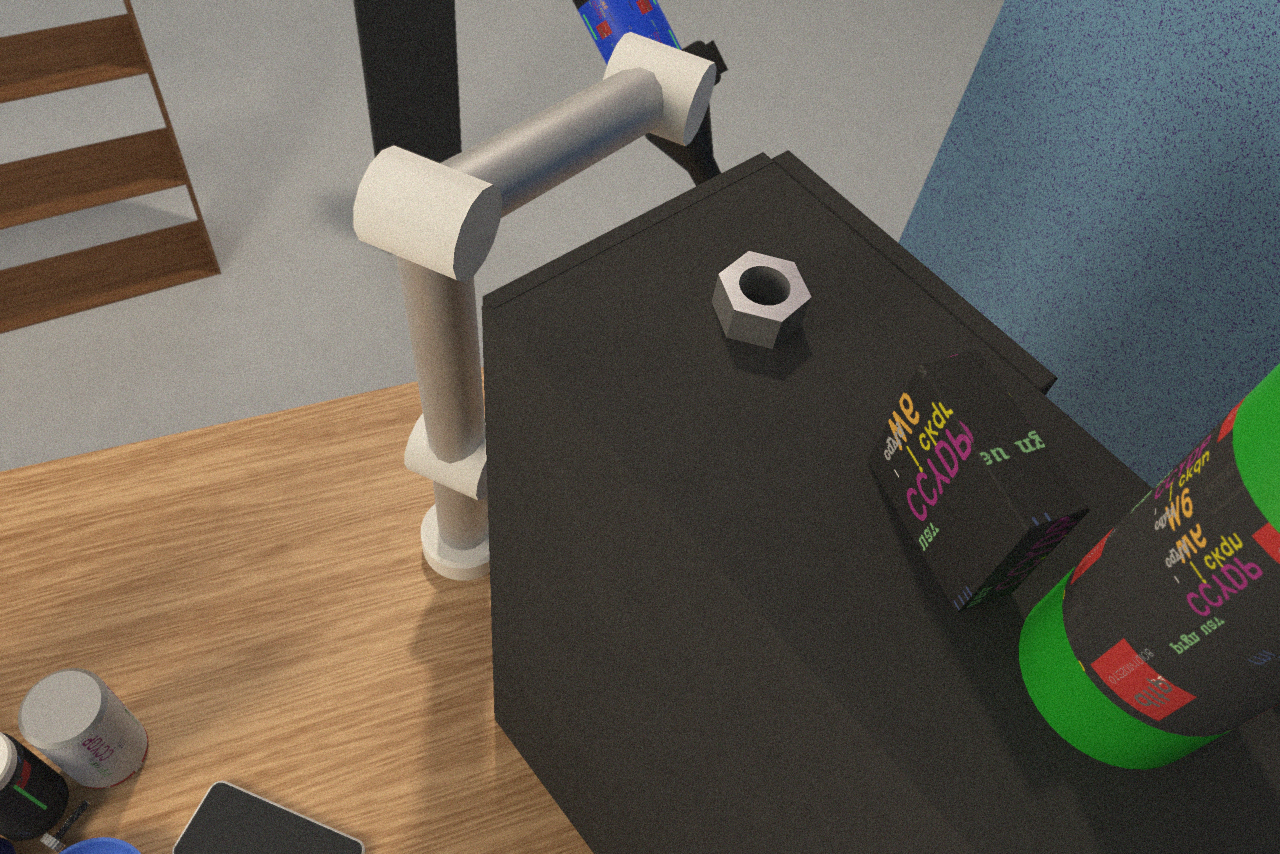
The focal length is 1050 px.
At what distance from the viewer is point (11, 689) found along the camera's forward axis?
0.947 m

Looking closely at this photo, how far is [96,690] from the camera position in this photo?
32.85 inches

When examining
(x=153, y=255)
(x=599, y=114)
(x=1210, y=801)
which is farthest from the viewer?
(x=153, y=255)

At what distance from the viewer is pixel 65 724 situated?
32.18 inches

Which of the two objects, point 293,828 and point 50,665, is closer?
point 293,828

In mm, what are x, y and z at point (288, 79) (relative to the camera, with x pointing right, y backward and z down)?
(-892, -2655, -882)

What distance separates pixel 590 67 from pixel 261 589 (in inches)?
83.48

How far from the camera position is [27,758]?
822 mm

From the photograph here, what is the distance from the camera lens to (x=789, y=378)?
1.586ft

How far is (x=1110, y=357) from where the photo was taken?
1.003 m

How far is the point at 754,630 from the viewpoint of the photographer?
1.402ft

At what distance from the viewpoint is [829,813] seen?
1.508ft

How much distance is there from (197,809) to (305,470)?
0.350 m

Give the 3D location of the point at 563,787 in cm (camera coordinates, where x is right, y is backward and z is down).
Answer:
(-6.5, -88.3, 30.4)

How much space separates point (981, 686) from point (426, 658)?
0.695 m

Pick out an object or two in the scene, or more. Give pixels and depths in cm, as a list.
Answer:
- nut (766, 284): 50.3 cm

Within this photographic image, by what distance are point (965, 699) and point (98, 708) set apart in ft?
2.317

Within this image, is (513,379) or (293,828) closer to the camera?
(513,379)
